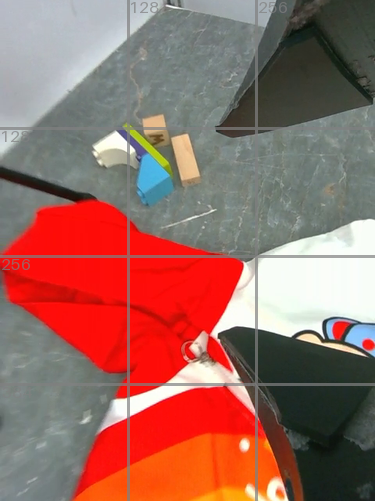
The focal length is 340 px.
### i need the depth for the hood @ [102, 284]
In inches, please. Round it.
About 14 inches

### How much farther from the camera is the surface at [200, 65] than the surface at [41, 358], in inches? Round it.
About 6 inches

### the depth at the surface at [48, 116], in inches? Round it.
About 21 inches

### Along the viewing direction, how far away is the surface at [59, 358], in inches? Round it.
About 14 inches

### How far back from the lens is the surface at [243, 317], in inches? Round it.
About 13 inches

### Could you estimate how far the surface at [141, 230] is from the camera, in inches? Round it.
About 16 inches

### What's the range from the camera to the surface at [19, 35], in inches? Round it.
About 18 inches

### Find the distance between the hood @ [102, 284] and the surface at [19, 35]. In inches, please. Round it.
About 15 inches

